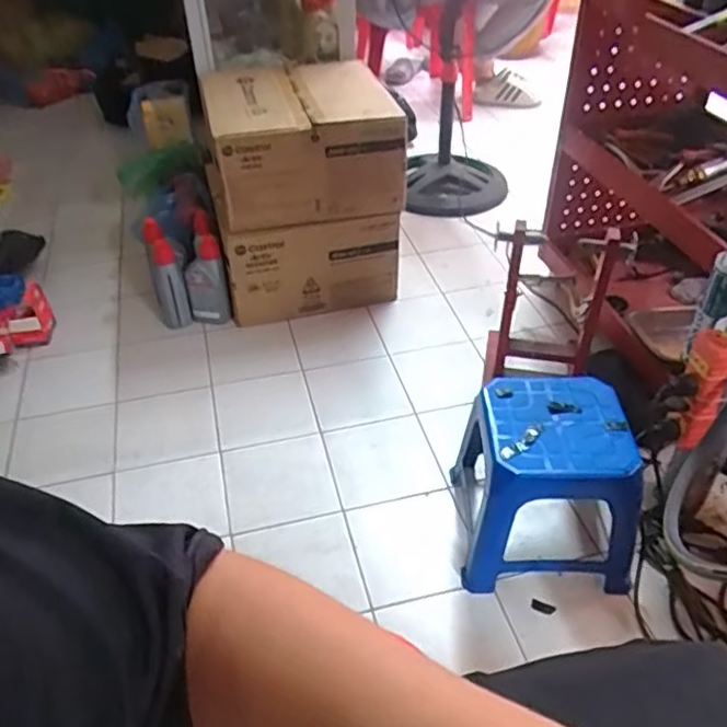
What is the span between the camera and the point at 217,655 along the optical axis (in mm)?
270

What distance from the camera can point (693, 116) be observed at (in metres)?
1.681

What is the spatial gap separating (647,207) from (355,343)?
89.8cm

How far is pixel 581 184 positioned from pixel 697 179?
36.9cm

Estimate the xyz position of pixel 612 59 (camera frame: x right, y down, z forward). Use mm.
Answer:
(580, -707, 1569)

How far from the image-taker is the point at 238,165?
145.1 cm

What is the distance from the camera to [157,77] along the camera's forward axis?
2.264 meters

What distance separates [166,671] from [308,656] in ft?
0.217

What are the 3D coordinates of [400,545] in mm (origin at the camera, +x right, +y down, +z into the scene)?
(69, 343, 1268)

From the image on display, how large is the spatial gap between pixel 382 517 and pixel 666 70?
1.248 meters

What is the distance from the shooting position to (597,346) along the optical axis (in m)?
1.611

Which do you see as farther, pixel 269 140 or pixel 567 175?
pixel 567 175

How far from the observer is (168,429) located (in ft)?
4.729

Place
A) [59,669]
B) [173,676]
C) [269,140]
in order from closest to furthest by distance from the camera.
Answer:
[59,669] < [173,676] < [269,140]

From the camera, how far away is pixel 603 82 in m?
1.593

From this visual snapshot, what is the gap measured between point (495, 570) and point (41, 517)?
921mm

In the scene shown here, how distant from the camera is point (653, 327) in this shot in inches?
61.46

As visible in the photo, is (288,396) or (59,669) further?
(288,396)

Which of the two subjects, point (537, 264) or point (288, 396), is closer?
point (288, 396)

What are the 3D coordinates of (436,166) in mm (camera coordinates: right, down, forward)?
(244, -659, 2261)

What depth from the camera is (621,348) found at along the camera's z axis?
1591 mm

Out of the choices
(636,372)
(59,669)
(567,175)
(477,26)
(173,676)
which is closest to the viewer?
(59,669)

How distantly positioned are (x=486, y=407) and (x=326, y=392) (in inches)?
19.76
